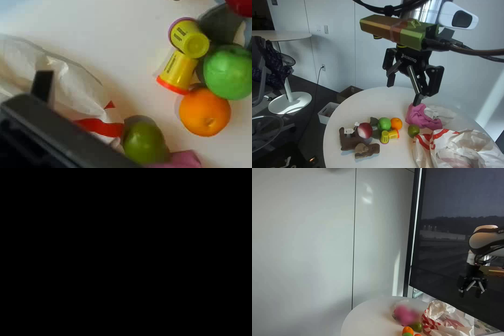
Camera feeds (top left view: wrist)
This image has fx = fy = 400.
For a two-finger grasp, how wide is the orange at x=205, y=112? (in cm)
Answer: Somewhere near 7.2 cm.
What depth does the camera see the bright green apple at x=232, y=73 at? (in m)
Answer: Somewhere near 0.541 m.
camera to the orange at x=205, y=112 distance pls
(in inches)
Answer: Roughly 22.8 in from the viewpoint.
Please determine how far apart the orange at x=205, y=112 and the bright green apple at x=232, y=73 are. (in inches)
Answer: Around 3.0 in.
